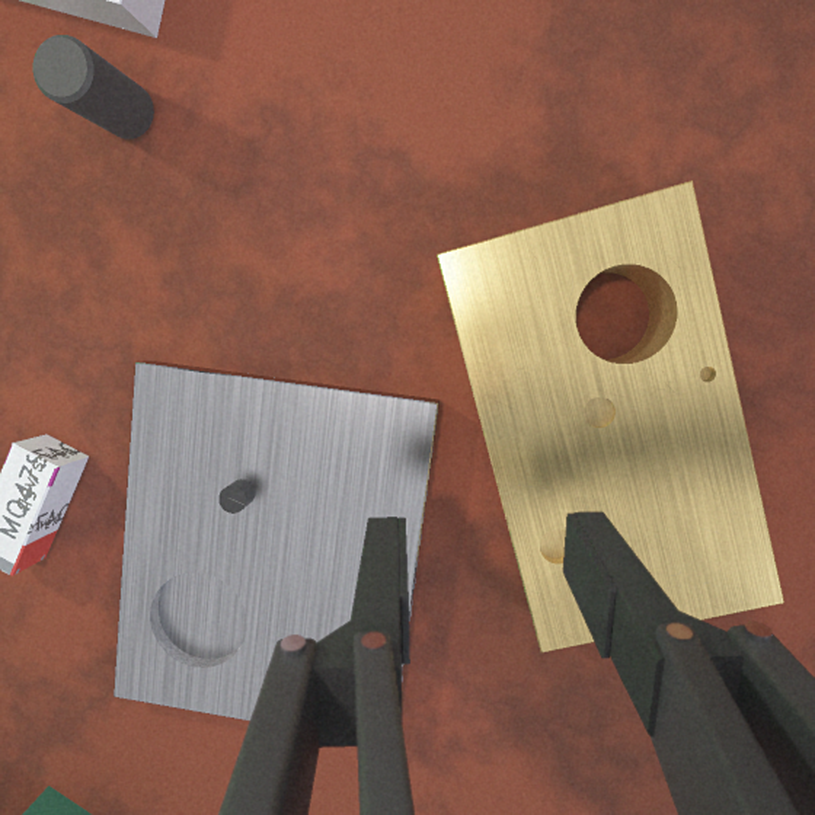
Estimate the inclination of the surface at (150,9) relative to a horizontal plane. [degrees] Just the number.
90
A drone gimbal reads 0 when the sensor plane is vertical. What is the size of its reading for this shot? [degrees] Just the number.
81
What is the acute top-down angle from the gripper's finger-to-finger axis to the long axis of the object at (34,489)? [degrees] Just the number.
62
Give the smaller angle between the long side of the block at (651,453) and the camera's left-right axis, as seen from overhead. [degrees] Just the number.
75
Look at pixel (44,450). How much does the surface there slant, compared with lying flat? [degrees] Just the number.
89
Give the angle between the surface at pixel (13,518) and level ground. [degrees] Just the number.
0
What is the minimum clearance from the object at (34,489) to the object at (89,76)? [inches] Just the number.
5
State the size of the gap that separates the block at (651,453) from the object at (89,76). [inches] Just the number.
5
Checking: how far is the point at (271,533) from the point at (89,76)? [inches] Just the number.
7
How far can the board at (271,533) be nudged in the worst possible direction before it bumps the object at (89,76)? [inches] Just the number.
3
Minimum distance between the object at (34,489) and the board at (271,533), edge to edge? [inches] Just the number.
1
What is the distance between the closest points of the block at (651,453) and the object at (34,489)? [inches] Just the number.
6
